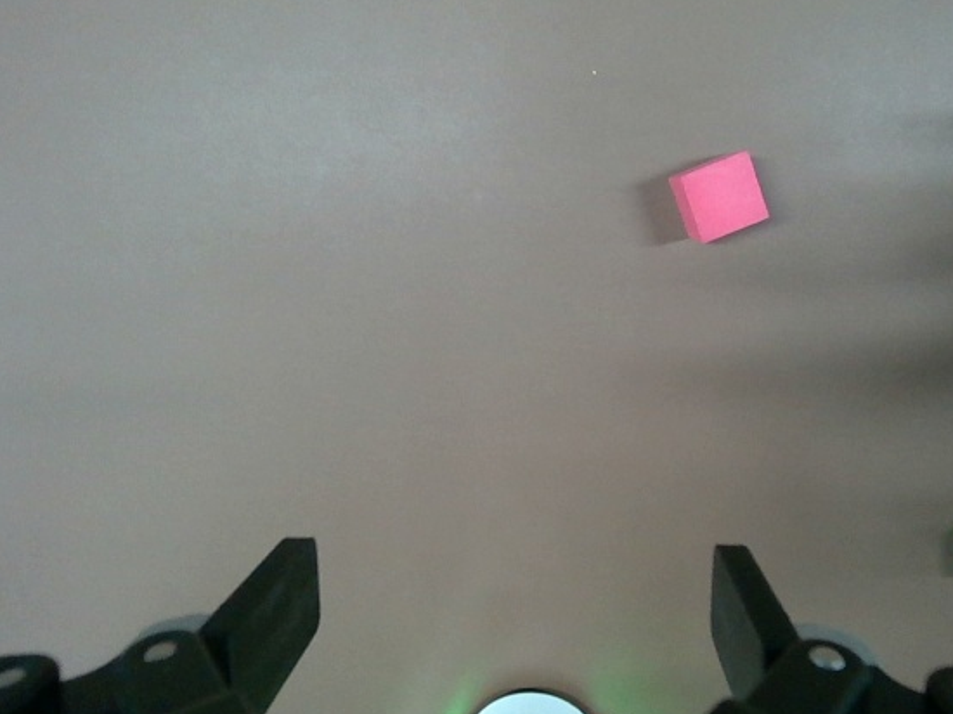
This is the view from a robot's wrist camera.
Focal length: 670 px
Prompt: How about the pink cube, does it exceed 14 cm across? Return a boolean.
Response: False

